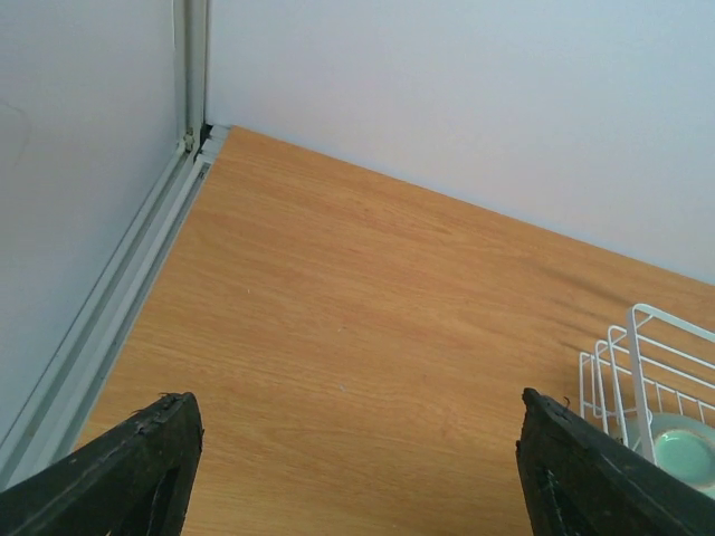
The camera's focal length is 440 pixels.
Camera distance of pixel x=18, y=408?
13.8 in
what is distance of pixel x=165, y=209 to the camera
19.5 in
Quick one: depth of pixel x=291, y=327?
17.4 in
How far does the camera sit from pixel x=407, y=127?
21.4 in
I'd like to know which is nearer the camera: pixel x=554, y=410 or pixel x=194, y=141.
Pixel x=554, y=410
